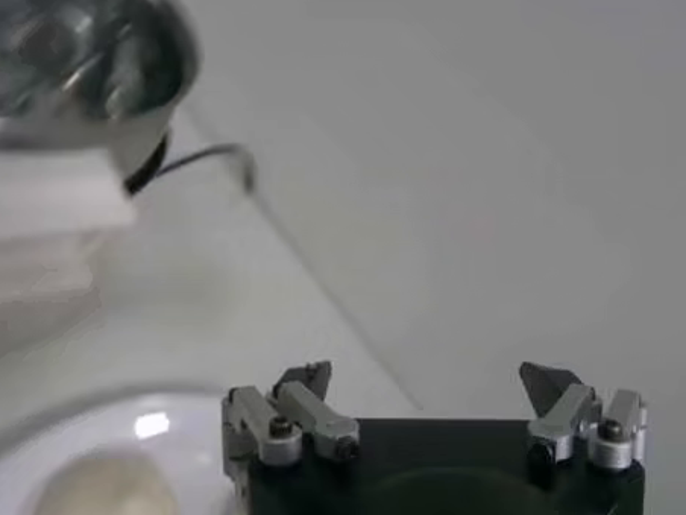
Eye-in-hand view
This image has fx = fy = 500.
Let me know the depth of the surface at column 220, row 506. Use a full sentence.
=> The surface at column 220, row 506 appears at a camera distance of 37.3cm.
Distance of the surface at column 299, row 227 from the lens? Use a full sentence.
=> In this image, the depth of the surface at column 299, row 227 is roughly 57.2cm.
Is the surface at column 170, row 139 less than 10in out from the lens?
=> No
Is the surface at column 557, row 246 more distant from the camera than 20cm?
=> Yes
